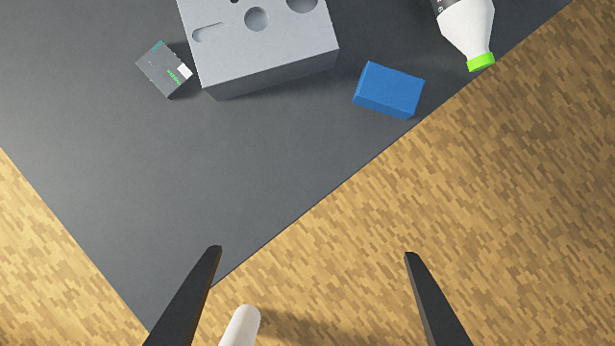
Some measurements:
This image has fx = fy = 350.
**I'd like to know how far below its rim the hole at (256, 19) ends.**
1.2 cm

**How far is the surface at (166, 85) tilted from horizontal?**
0 deg

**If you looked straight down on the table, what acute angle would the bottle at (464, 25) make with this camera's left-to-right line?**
72 deg

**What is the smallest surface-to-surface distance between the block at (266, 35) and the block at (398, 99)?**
3.8 cm

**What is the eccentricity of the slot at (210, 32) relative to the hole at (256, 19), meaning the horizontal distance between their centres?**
5.4 cm

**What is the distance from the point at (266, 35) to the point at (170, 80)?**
14.4 cm

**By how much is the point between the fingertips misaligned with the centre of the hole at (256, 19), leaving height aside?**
21.4 cm

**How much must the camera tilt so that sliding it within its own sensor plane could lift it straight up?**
89 deg

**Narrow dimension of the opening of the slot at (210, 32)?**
1.6 cm

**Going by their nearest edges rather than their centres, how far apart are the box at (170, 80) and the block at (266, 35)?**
1.7 cm

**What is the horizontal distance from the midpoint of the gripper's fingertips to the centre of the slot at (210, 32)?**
22.0 cm

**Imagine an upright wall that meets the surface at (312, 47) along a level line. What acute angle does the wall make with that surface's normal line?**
0 deg

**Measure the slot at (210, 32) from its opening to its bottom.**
0.3 cm

